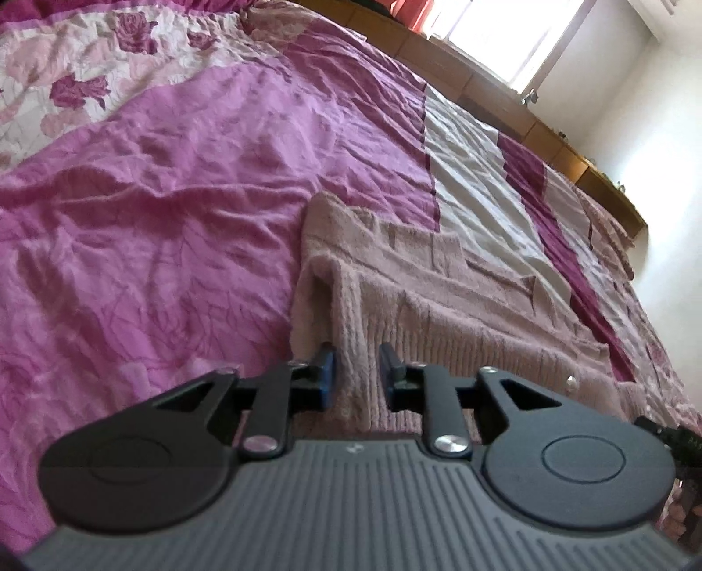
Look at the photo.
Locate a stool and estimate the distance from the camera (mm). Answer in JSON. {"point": null, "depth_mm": null}
Tell me which of the point at [294, 242] and the point at [518, 315] sits nearer to the lens. Answer in JSON. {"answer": "point at [294, 242]"}
Give the depth of the bed located at [154, 220] relative to the camera. In mm, please. Roughly is fine. Answer in JSON. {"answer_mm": 203}
what's the real distance the point at [330, 224] to the point at [616, 130]
In mm, please. Roughly is fine. Answer in JSON. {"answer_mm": 3329}
